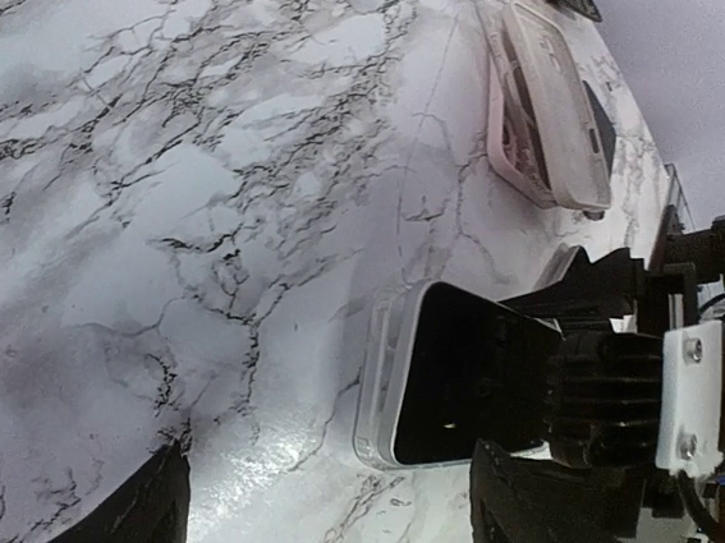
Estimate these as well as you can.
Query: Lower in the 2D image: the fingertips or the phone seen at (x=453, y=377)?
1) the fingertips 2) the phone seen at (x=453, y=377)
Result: 1
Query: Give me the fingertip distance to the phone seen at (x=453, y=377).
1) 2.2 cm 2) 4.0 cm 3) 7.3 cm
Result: 3
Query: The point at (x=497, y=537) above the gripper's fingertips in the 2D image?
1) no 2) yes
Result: 1
